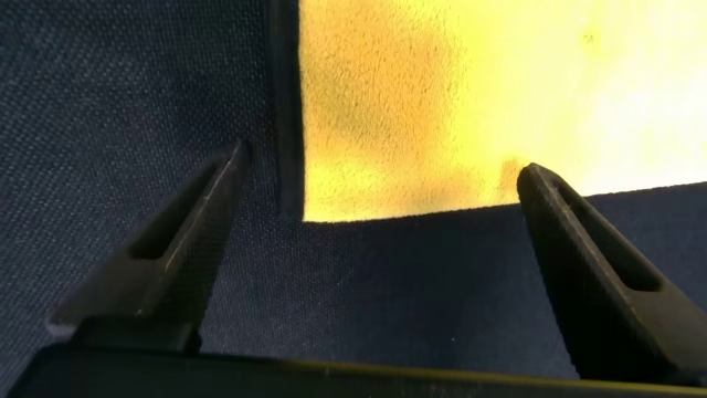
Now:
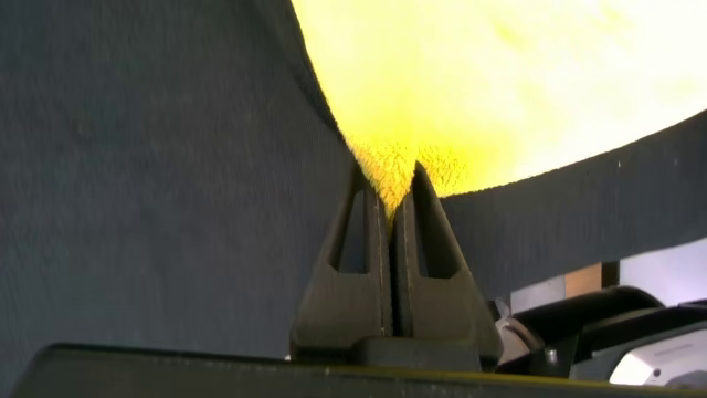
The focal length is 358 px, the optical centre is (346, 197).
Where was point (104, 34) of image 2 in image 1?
[97, 206]
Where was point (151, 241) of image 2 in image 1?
out of view
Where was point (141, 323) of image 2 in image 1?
out of view
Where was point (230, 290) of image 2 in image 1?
out of view
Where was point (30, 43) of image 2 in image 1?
out of view
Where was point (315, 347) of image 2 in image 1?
on the gripper
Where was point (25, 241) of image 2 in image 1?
out of view
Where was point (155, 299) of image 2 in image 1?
out of view
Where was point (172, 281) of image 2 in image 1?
out of view
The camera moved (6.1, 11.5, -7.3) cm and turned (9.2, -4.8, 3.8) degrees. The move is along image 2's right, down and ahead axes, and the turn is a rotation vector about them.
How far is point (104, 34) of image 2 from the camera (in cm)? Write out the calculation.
In image 1: (97, 206)
Lens distortion: small
Without the rotation = (97, 206) rotated by (-9.2, 4.8, -3.8) degrees = (138, 277)
Disparity in y = 277 − 34 = 243 px
Pixels from centre = 277 − 197 = 80 px
Depth = (focal length × move down − pixels from centre × move ahead) / disparity = (358 × 11.5 − 80 × (-7.3)) / 243 = (4117 − (-584)) / 243 = 4701 / 243 = 19.3 cm
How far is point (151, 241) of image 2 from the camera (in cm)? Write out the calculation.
In image 1: out of view, so can't triangulate
Depth by eye ≈ 21.9 cm
